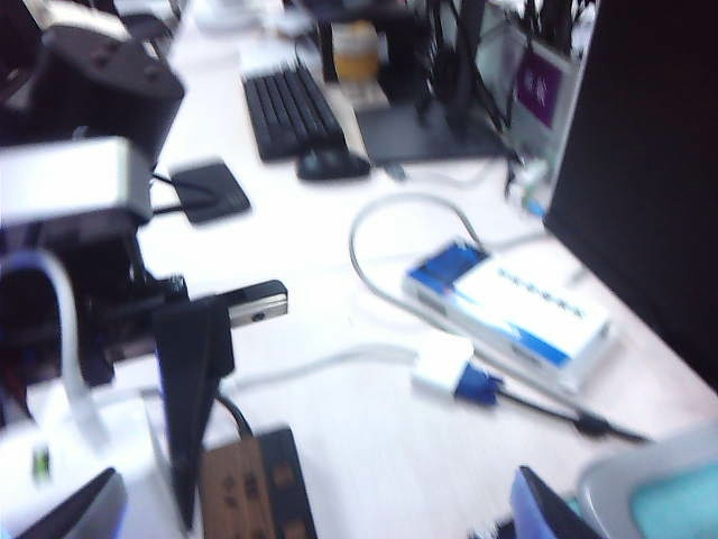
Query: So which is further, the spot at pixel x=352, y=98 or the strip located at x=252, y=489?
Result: spot at pixel x=352, y=98
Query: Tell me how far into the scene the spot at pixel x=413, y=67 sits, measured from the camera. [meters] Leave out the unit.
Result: 1.11
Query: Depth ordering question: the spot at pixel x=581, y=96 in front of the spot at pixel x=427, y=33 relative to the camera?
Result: Yes.
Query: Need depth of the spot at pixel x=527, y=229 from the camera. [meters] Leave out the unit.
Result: 0.64
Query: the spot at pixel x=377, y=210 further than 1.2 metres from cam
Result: No.
